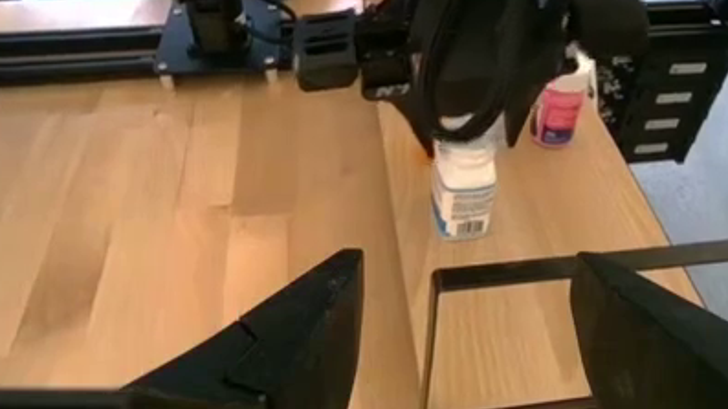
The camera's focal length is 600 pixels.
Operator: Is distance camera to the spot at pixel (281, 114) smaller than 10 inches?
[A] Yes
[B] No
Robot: [B] No
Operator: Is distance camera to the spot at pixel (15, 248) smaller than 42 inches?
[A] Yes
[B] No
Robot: [A] Yes
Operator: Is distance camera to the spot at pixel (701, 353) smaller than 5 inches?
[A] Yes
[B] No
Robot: [A] Yes
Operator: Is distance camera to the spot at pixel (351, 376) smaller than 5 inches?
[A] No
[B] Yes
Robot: [B] Yes
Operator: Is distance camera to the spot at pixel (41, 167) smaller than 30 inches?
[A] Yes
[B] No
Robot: [A] Yes
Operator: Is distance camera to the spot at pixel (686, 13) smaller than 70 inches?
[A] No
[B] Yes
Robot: [B] Yes
